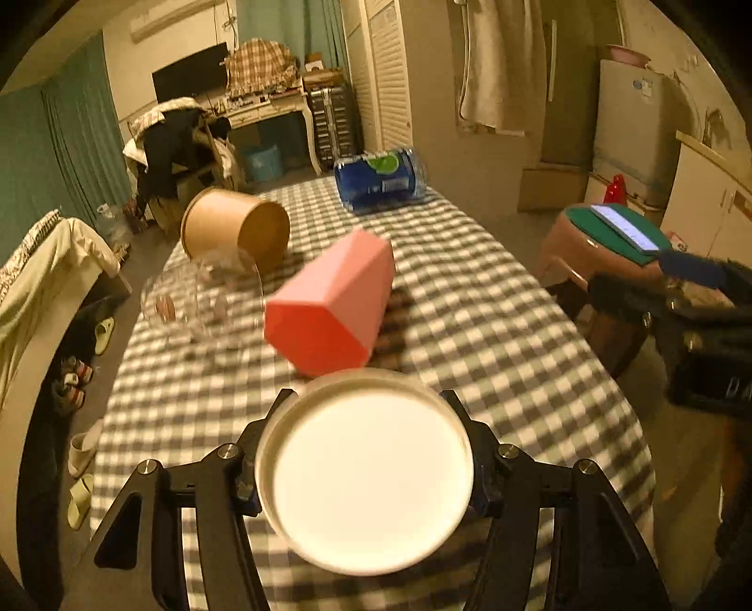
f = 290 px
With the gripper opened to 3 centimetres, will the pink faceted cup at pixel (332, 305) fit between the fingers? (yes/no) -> no
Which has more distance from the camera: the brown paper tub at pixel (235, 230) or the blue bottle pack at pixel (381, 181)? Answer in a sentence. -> Comparing the brown paper tub at pixel (235, 230) and the blue bottle pack at pixel (381, 181), the more distant object is the blue bottle pack.
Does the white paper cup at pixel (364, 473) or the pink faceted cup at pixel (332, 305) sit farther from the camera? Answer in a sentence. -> In this photo, of the white paper cup at pixel (364, 473) and the pink faceted cup at pixel (332, 305), the more distant one is the pink faceted cup.
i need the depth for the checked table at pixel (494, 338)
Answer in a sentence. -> The checked table at pixel (494, 338) appears at a camera distance of 18.0 centimetres.
